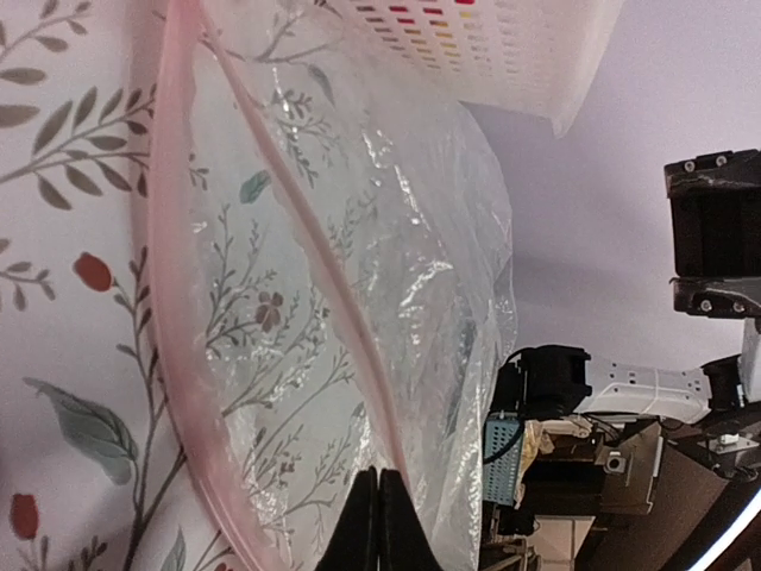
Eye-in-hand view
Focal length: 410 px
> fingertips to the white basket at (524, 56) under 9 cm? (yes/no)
No.
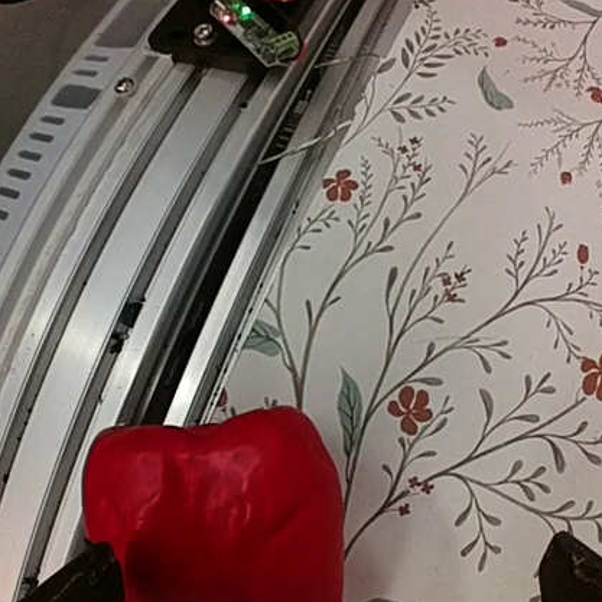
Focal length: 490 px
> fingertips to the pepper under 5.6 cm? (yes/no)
Yes.
